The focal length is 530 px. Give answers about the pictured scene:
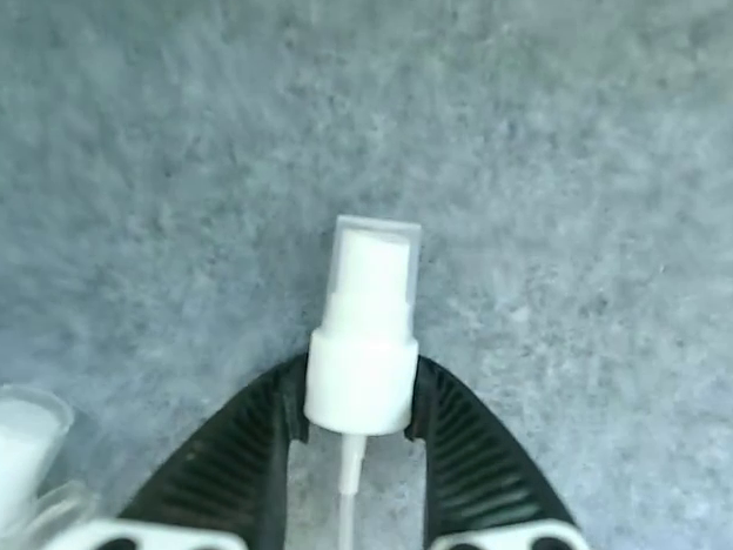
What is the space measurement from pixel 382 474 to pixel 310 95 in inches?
3.53

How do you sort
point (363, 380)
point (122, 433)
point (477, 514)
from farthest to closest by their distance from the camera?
point (122, 433)
point (363, 380)
point (477, 514)

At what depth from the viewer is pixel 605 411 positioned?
0.417 ft

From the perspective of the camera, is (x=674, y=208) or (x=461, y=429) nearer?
(x=461, y=429)

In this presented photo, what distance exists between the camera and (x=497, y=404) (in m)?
0.126

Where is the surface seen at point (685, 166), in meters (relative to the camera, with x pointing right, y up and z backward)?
(0.072, 0.024, -0.118)

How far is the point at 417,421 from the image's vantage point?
106 millimetres

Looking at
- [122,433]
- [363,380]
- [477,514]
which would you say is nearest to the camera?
[477,514]

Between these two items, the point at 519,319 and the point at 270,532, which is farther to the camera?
the point at 519,319

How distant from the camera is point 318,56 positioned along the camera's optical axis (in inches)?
4.46

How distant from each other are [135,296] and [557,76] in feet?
0.345

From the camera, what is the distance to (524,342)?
0.407ft

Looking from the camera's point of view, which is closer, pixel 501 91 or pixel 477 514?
pixel 477 514

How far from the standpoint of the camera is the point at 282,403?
0.349ft

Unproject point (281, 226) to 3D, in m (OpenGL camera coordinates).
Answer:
(-0.019, 0.011, -0.119)

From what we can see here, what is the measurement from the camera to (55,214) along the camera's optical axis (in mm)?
119

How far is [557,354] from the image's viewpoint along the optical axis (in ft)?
0.409

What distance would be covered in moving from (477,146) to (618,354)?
0.196 ft

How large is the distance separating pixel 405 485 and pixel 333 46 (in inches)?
4.05

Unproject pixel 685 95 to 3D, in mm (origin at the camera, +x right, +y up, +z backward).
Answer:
(70, 40, -115)

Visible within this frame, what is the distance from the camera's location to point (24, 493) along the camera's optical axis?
11.0 centimetres

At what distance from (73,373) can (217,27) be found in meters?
0.084

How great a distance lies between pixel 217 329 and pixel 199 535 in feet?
0.175
